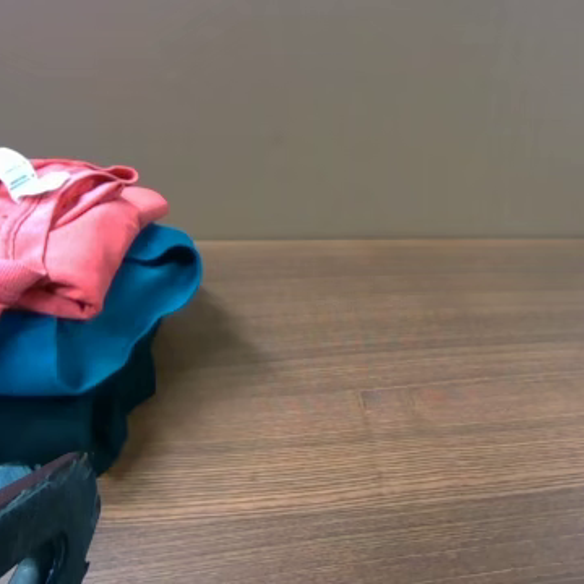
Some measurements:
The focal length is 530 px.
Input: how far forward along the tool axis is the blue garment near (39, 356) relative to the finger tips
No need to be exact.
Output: 15 centimeters
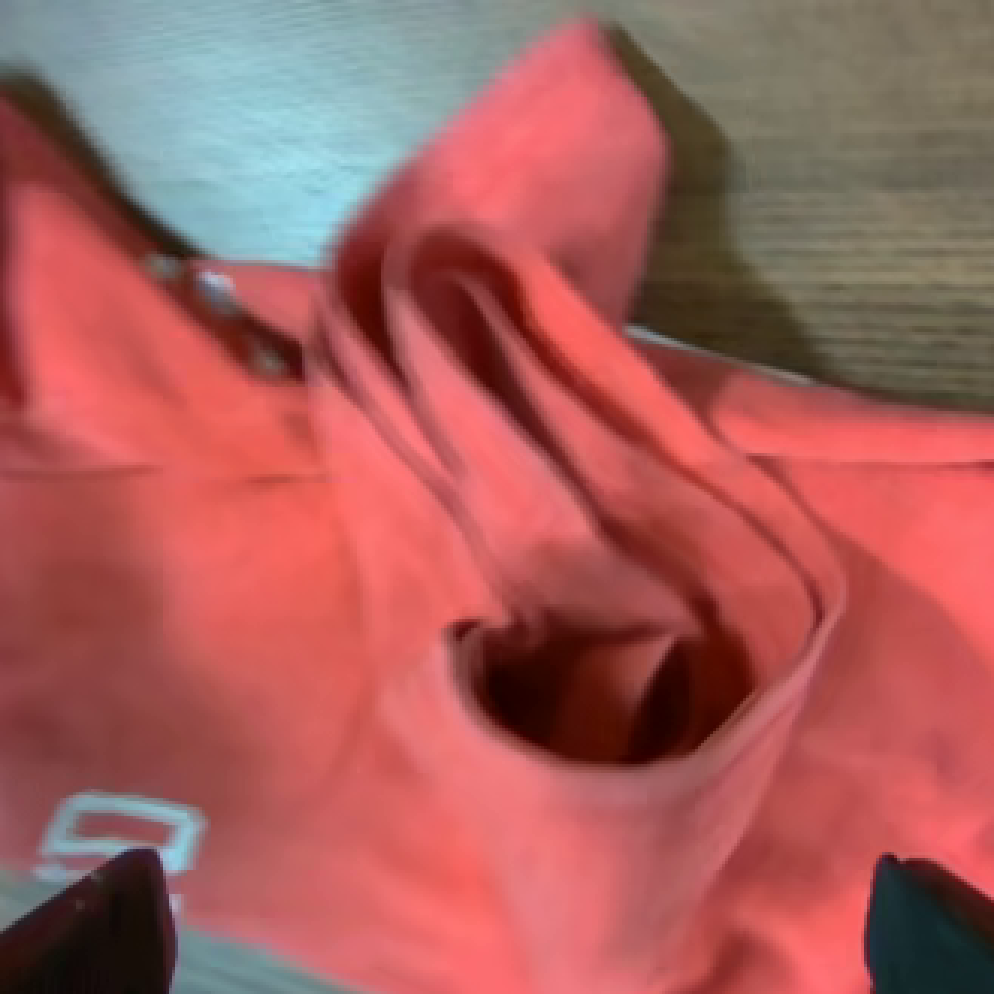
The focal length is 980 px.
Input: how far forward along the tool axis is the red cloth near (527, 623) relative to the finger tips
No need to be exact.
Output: 8 centimeters
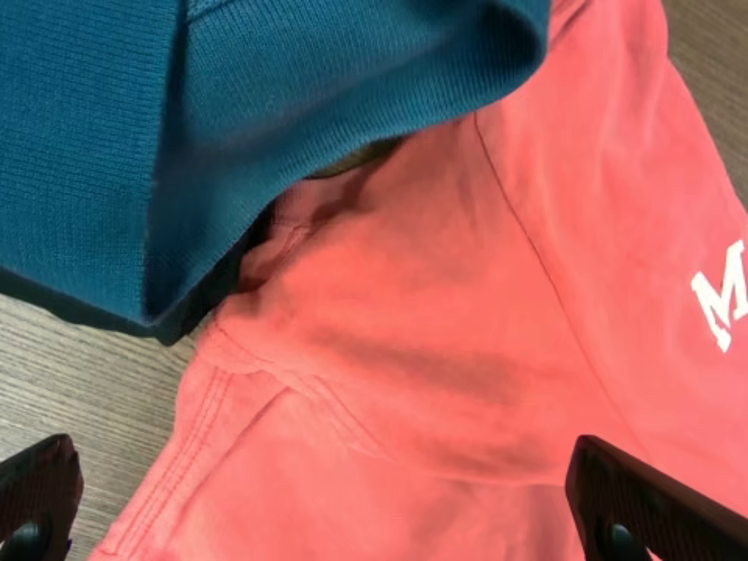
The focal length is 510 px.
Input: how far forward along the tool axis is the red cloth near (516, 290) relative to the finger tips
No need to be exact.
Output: 14 centimeters
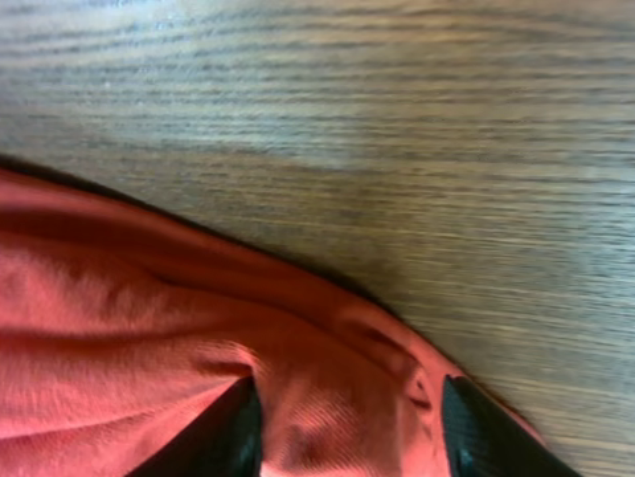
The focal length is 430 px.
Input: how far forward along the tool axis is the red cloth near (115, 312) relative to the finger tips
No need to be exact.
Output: 2 centimeters
